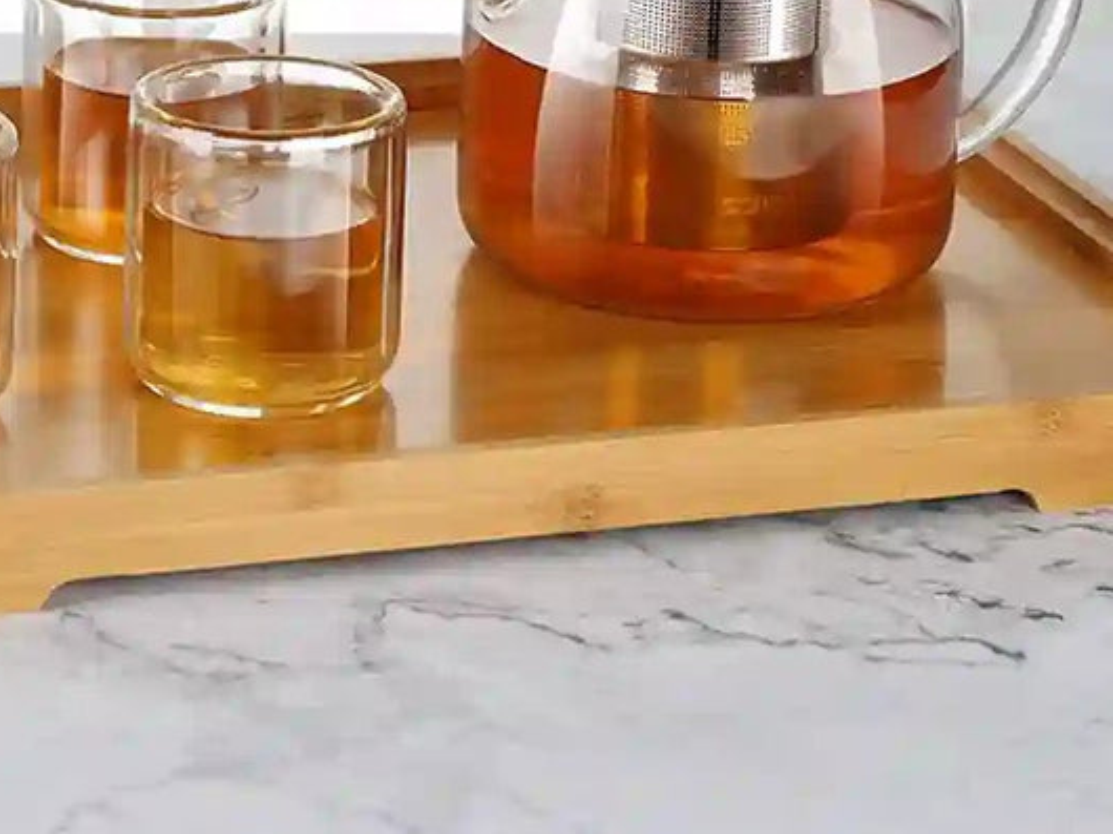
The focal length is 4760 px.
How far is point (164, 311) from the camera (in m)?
1.135
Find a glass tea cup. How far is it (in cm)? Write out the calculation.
Position in the image: (265, 234)
Opposite edges: (253, 414), (274, 57)
Span in pixels = √((274 - 253)² + (414 - 57)²) = 358 px
Real span ≈ 8.5 cm
Depth = focal length × real span / span in pixels = 4760 × 8.5 / 358 = 113.0 cm
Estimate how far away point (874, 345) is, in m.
1.191
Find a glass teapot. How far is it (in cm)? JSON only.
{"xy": [725, 32], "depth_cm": 118.5}
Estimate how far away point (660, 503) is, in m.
1.124
